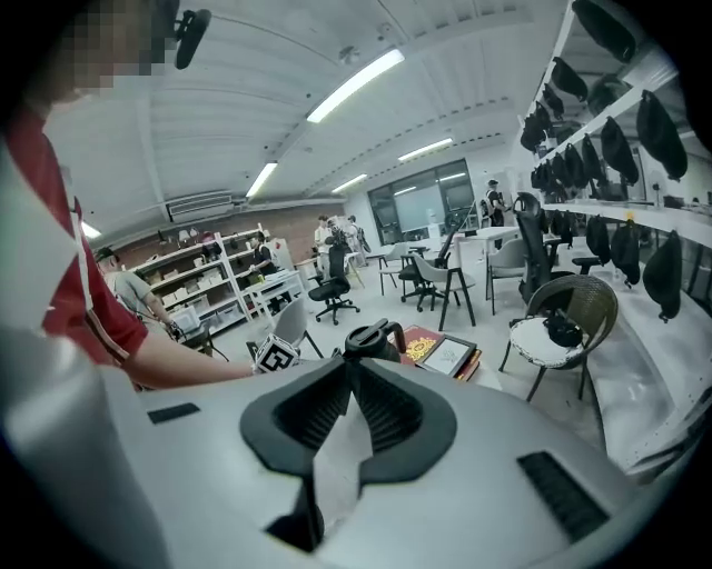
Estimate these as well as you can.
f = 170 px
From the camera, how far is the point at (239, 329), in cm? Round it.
about 289 centimetres
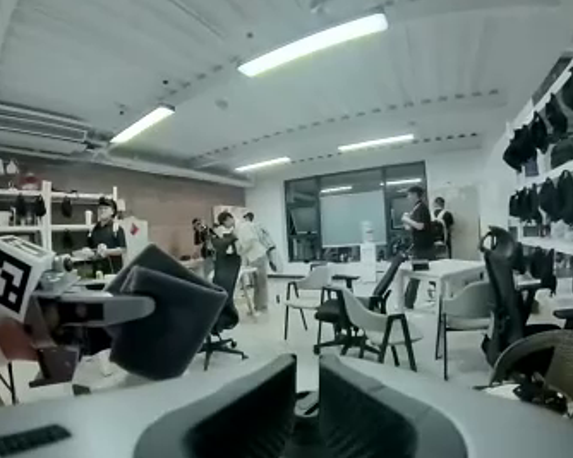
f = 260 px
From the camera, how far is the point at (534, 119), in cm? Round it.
about 110 centimetres
